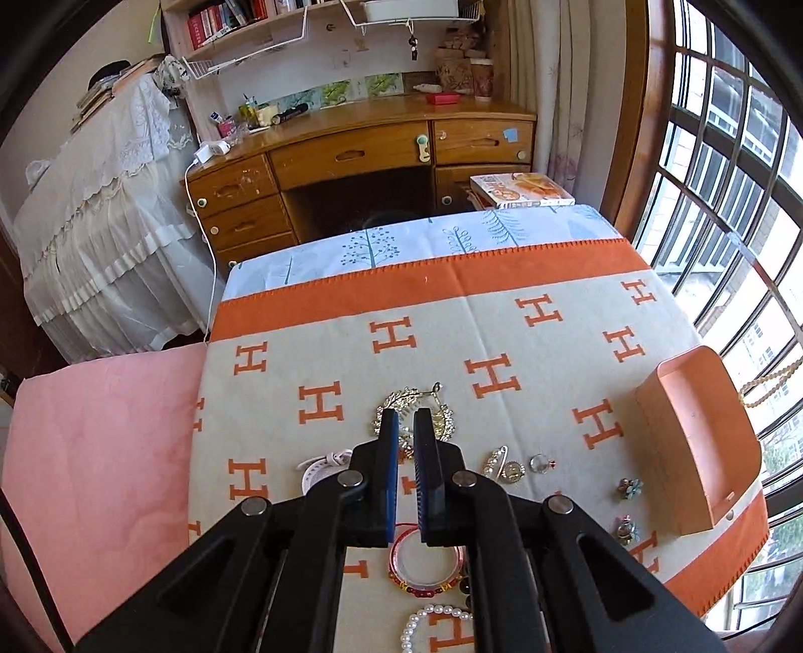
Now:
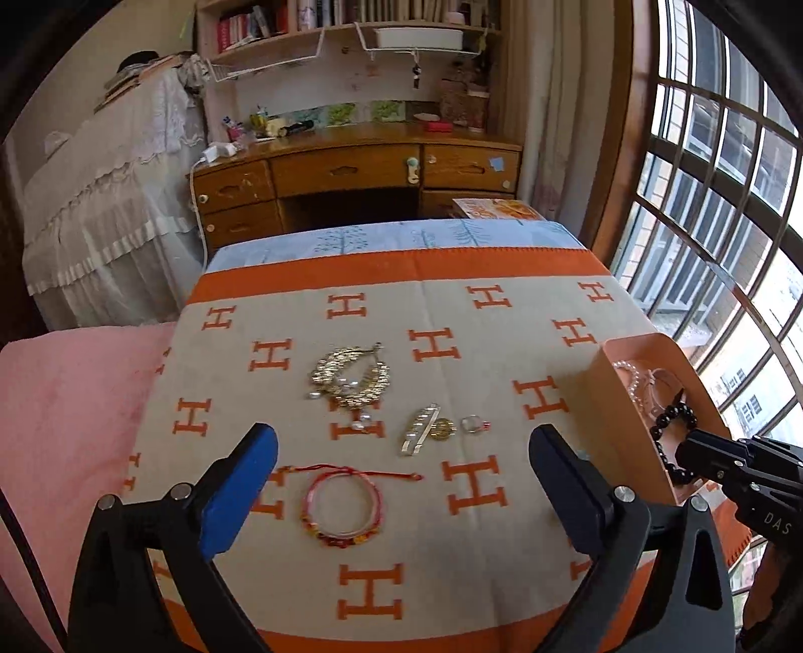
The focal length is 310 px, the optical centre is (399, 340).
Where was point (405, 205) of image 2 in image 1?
[417, 183]
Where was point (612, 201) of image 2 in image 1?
[634, 172]
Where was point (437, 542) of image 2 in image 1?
hidden
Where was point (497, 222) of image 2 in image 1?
[530, 210]
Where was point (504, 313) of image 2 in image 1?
[556, 329]
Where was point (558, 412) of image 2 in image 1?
[614, 438]
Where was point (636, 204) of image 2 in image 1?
[658, 174]
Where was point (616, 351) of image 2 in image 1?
[668, 373]
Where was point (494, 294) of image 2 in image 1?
[544, 306]
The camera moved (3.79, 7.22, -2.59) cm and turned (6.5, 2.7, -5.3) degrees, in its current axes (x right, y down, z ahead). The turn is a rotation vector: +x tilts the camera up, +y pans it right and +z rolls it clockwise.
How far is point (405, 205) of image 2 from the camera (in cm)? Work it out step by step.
Match in image 1: (417, 183)
Lens distortion: too large to triangulate
Estimated depth ≈ 102.1 cm
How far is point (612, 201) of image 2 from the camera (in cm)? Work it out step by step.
Match in image 1: (634, 172)
Lens distortion: too large to triangulate
Estimated depth ≈ 67.1 cm
